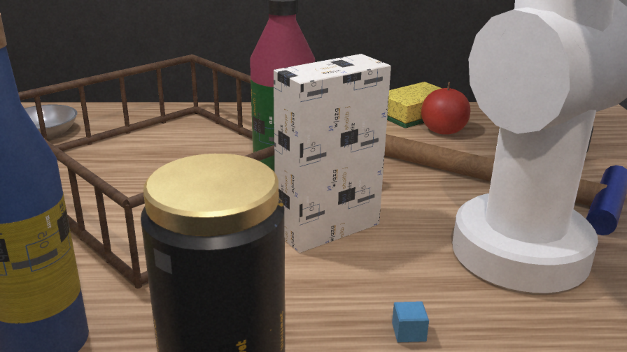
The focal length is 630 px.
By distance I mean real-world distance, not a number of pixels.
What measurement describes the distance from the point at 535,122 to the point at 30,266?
35.2 centimetres

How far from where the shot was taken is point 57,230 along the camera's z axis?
401 mm

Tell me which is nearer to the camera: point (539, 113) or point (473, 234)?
point (539, 113)

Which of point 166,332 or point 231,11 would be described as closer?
point 166,332

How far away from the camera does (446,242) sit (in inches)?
22.67

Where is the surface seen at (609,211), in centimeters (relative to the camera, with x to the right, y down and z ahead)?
(27.1, 3.3, 57.9)

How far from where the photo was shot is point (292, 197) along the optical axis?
0.540 m

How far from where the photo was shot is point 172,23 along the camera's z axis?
38.77 inches

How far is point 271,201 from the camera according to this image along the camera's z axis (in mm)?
347

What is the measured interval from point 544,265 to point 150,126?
20.45 inches

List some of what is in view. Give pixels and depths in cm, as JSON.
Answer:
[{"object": "box", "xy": [330, 147], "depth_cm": 52.8}, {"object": "cube", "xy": [410, 321], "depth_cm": 44.7}, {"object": "jar", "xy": [215, 255], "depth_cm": 33.3}]

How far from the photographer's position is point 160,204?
0.333 meters

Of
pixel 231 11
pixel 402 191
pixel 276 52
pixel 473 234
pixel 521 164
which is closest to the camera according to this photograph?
pixel 521 164

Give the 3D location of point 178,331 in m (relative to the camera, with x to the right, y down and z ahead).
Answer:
(-0.077, 0.089, 0.361)

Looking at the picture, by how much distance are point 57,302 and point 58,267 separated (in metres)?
0.025

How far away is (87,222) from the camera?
597 millimetres

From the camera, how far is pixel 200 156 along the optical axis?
38.7 cm

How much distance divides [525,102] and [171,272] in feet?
0.903
